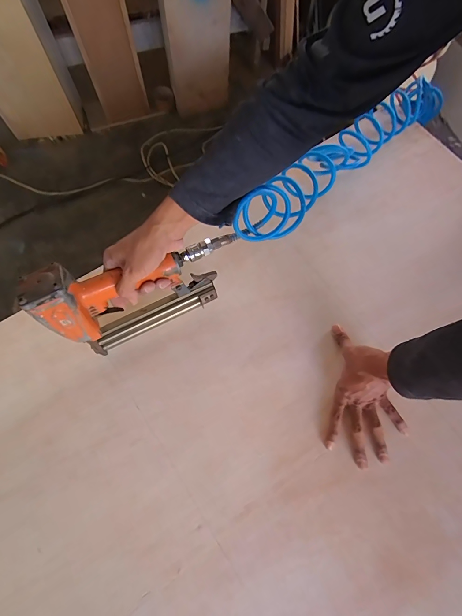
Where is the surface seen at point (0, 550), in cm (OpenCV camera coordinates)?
(-31.1, 32.7, 43.8)

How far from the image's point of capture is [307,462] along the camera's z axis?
49.8 centimetres

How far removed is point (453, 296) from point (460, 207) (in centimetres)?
20.8

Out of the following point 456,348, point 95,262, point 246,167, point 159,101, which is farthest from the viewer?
point 159,101

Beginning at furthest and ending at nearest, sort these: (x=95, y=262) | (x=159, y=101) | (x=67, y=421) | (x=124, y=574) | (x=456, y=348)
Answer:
(x=159, y=101) > (x=95, y=262) > (x=67, y=421) > (x=124, y=574) > (x=456, y=348)

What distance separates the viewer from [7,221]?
1.126m

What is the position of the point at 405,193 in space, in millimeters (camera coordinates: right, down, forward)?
(362, -238, 675)

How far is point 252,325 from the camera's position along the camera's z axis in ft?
1.840

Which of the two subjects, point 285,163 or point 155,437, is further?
point 155,437

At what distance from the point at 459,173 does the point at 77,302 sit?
782 millimetres

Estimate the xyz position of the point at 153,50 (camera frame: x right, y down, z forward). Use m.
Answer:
(-0.295, -0.975, 1.230)

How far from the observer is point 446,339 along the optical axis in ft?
1.123

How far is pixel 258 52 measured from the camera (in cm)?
128.4

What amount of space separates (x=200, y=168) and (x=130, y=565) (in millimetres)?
524

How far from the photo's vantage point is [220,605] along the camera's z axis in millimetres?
436

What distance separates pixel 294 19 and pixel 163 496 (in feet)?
5.539

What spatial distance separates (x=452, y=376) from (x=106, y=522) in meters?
0.477

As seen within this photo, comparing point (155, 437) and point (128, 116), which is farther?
point (128, 116)

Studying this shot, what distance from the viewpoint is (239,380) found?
53.3 centimetres

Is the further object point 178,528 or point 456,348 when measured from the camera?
point 178,528

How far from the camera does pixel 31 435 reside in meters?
0.486

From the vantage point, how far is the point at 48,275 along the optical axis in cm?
40.3

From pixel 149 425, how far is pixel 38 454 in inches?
6.46
